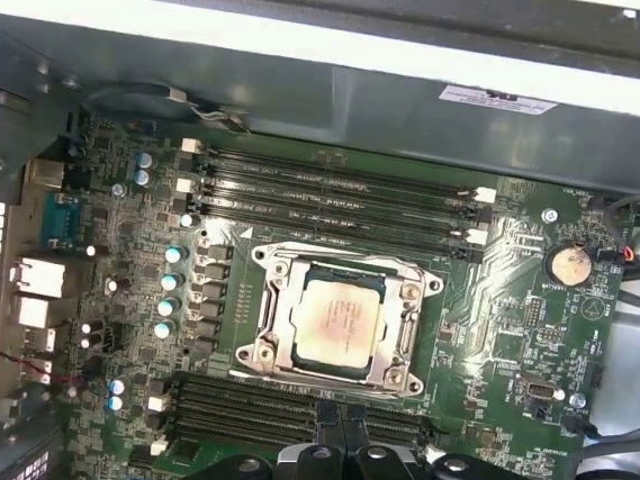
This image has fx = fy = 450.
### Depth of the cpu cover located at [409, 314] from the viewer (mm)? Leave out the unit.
234

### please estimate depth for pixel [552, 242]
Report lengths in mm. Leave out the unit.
235

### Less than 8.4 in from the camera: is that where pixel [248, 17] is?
Yes

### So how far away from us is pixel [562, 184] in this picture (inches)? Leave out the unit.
9.2

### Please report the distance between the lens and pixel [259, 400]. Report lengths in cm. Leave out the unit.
24.2

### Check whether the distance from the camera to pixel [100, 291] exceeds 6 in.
Yes

